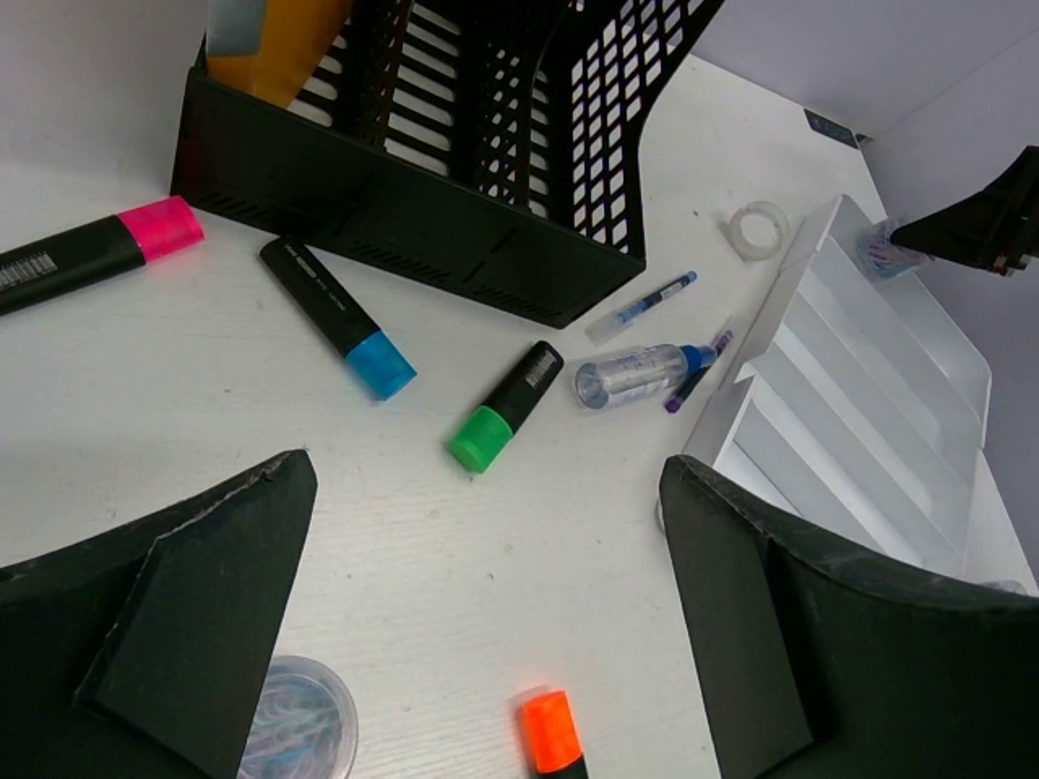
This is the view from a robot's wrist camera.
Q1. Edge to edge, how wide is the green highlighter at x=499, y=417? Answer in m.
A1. ~0.025 m

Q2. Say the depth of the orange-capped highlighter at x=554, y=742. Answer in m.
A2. ~0.323 m

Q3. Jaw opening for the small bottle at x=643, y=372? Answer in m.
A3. ~0.033 m

